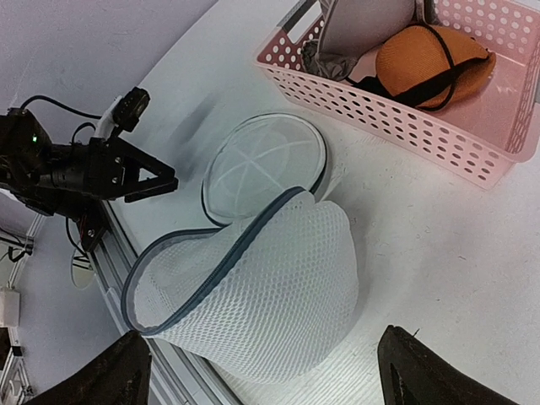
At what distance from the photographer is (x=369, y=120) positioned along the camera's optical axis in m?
0.266

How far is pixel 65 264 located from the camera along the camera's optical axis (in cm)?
47.6

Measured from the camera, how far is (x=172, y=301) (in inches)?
7.58

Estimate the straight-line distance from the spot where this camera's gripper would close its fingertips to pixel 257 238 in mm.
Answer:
83

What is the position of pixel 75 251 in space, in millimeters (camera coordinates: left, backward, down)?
(354, -461, 89)

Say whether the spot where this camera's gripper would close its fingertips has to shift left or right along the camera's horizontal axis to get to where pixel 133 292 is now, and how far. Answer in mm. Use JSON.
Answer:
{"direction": "left", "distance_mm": 106}

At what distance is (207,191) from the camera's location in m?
0.350

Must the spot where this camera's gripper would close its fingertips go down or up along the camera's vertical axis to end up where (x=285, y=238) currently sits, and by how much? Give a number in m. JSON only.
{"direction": "up", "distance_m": 0.029}

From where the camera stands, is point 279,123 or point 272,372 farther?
point 279,123

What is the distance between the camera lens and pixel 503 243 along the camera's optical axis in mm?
200

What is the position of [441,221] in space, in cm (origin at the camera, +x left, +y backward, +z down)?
(-16.5, -23.5, 1.7)

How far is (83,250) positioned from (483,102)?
631mm

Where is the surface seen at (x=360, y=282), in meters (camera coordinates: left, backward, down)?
(-0.090, -0.252, 0.073)

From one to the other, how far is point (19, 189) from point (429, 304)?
0.453 meters

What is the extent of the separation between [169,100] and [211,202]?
27.2 centimetres

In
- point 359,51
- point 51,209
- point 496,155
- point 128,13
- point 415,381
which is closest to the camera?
point 415,381

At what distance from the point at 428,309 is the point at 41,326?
2.299ft

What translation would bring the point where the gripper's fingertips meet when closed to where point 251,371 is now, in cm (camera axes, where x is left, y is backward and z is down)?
(1.0, -10.3, 7.8)

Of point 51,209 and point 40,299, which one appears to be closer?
point 51,209

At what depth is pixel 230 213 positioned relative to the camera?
1.013 feet

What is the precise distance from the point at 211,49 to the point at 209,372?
52.9 centimetres

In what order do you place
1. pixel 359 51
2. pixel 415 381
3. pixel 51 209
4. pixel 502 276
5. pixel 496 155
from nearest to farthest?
pixel 415 381, pixel 496 155, pixel 502 276, pixel 359 51, pixel 51 209

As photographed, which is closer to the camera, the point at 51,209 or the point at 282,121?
the point at 282,121

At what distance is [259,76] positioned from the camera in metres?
0.405

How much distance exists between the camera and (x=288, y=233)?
18.4 cm

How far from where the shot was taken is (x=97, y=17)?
0.437 meters
